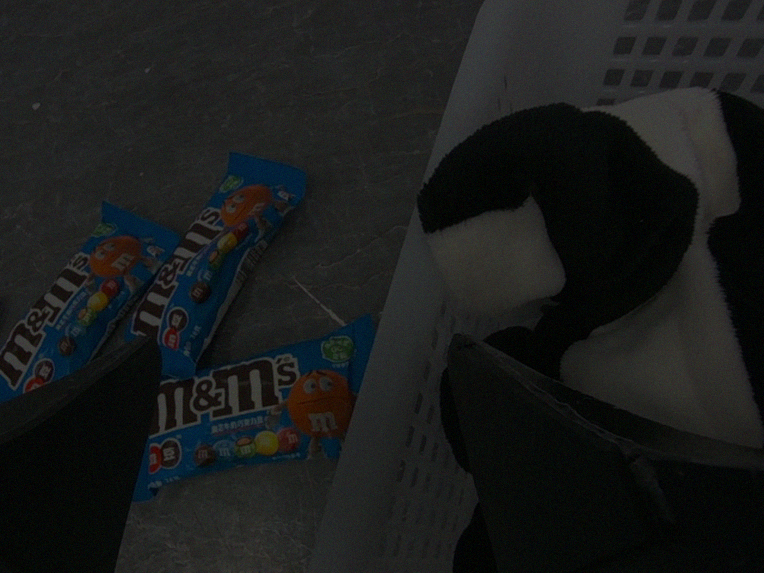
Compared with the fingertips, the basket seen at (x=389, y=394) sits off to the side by 2.5 cm right.
